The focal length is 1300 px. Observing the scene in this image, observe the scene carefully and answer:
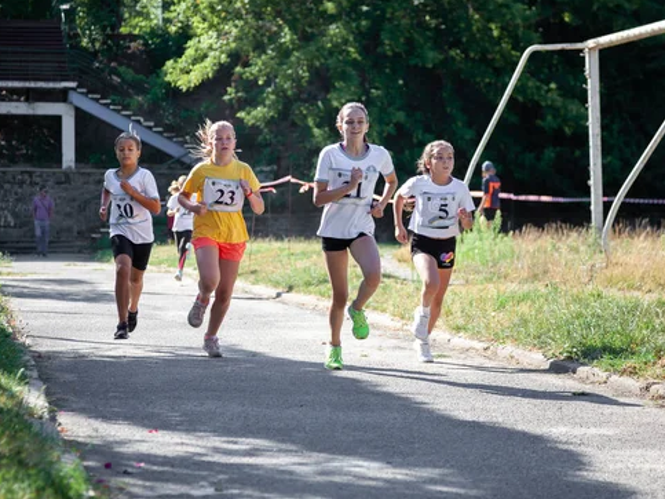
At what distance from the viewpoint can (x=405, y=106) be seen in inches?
1593

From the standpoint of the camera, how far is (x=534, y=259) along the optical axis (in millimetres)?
17508

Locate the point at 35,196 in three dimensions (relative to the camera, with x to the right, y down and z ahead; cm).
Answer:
(-985, -175, 4277)

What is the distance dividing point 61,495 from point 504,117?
36600mm

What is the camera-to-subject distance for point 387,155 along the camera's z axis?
1037cm

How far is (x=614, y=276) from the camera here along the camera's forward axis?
1547cm

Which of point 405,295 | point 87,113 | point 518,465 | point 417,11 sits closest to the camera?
point 518,465

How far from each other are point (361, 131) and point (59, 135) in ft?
132

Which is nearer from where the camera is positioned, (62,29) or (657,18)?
(657,18)

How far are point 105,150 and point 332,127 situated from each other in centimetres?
1251

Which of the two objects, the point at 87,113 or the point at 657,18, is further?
the point at 87,113

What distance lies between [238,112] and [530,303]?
29.1 meters

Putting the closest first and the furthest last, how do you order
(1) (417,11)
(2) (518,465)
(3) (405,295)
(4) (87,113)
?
(2) (518,465) < (3) (405,295) < (1) (417,11) < (4) (87,113)

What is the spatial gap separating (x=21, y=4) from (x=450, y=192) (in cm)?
4673

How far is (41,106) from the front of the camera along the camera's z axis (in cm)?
4561

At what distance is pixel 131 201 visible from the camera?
11.6 m

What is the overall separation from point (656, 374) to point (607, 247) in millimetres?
7663

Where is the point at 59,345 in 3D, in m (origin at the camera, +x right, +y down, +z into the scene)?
(-2.49, 0.87, 11.81)

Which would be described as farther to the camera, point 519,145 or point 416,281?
point 519,145

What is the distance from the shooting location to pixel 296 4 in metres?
38.7

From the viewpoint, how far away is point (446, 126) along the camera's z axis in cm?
4121

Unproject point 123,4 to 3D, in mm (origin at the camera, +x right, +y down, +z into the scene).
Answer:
(-8322, -9719, 51354)

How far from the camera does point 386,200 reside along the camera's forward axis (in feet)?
34.2
